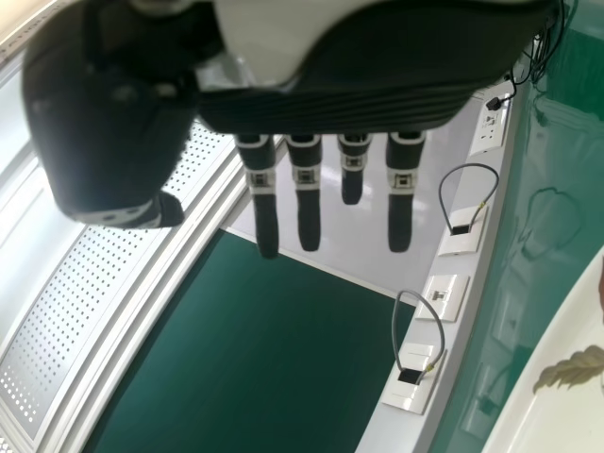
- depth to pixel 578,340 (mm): 167
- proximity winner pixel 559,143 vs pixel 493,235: pixel 559,143
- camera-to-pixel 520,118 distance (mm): 737
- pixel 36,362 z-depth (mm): 651
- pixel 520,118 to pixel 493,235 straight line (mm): 320
